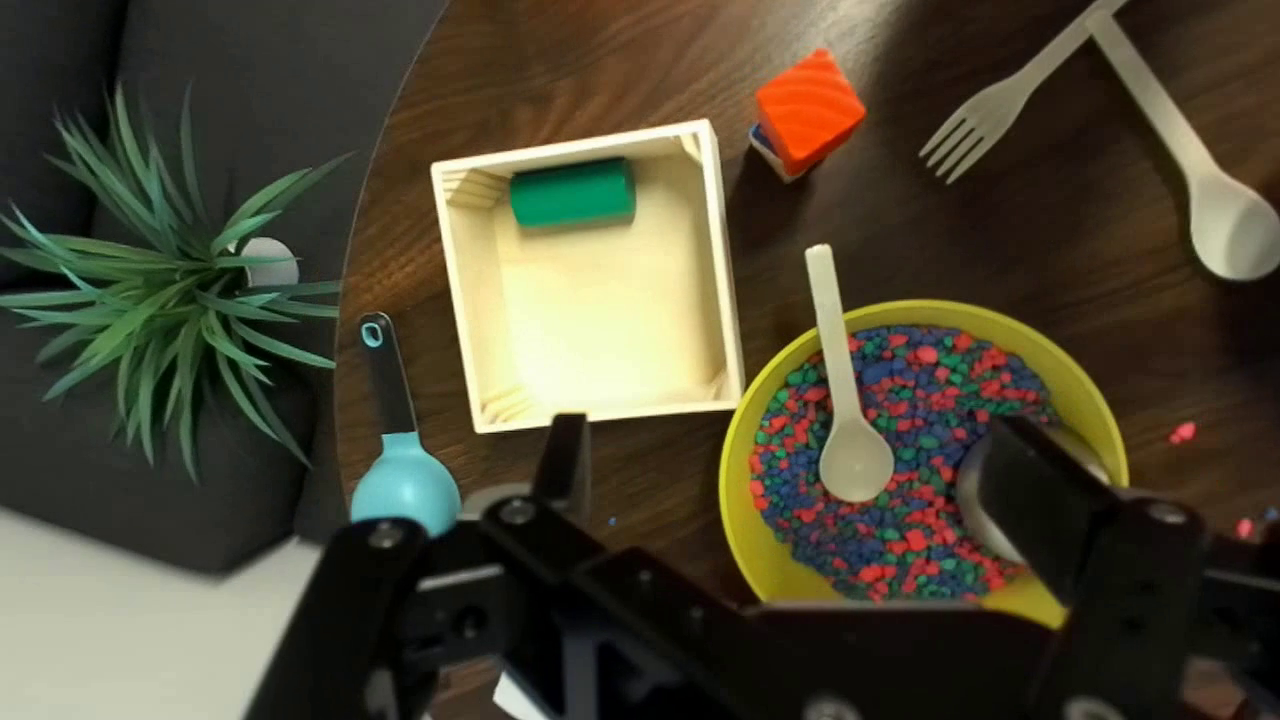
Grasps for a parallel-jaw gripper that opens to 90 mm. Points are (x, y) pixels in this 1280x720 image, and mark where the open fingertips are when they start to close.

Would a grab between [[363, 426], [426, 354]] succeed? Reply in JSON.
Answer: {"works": false, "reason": "slips"}

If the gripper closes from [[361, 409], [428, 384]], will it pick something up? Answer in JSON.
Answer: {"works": true}

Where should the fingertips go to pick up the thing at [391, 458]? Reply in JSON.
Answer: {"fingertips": [[367, 408], [427, 401]]}

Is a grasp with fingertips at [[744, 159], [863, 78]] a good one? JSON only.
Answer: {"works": true}

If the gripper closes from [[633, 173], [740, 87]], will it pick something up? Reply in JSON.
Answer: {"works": false, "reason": "finger_hits_object"}

